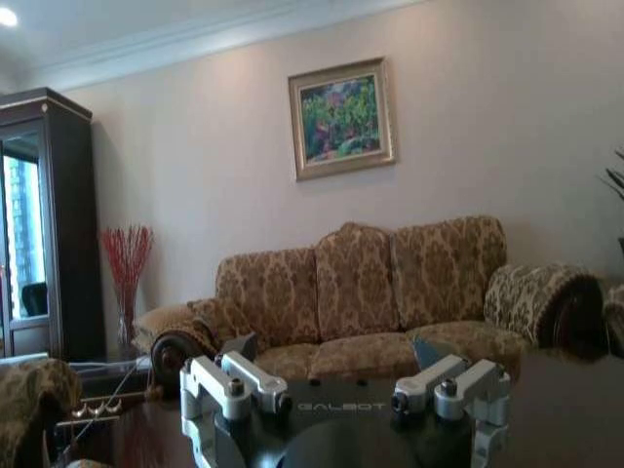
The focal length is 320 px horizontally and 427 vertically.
(1) I'd like to know how much farther the framed painting at <341, 118> is than the patterned sofa at <370, 293> from where the camera is. Answer in feet. Just the number.
Solution: 1.4
(2) Estimate, in the real 3D scene, the distance from the spot at pixel <432, 163> to the patterned sofa at <370, 293>. Answer in feet. Just the number.
Solution: 3.1
(3) Please report the distance between the lens and the spot at pixel <181, 145>. Answer in feet. Just the number.
Solution: 9.0
(4) Give the depth of the spot at pixel <329, 220> relative to the camera. Answer in feet. Just the number.
Solution: 8.4
